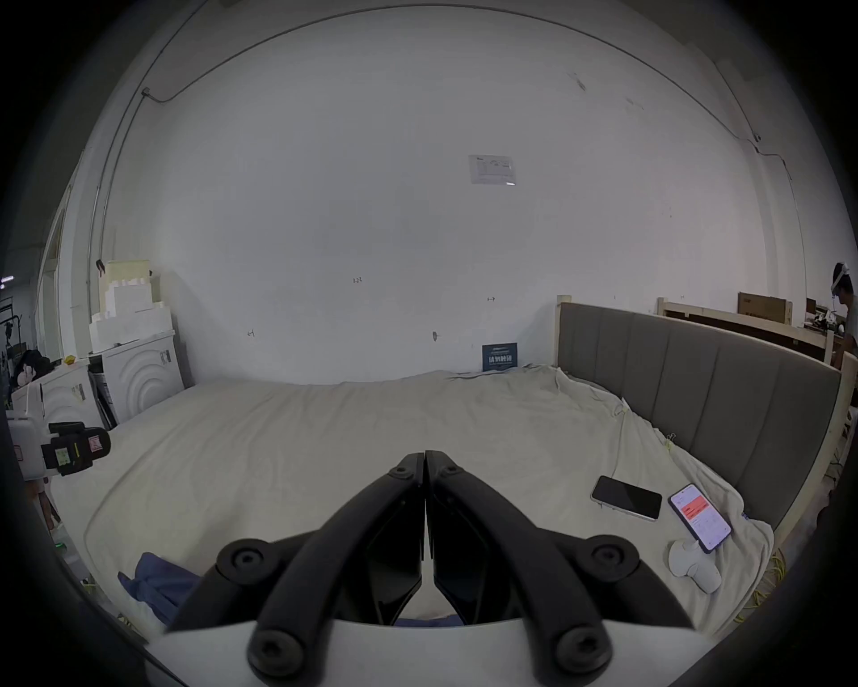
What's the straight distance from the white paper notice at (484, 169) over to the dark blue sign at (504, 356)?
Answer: Roughly 92.3 cm
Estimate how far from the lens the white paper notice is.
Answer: Roughly 101.7 cm
